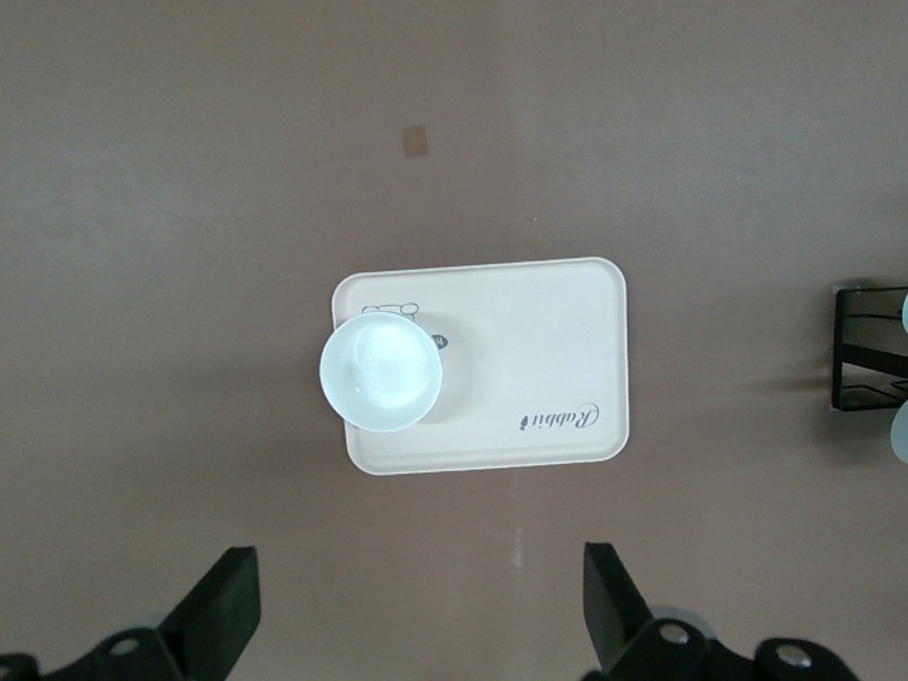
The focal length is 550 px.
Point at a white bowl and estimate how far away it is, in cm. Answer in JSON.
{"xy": [379, 369], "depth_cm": 57.4}
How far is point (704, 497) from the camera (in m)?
0.609
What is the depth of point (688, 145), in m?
0.550
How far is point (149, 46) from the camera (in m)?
0.539
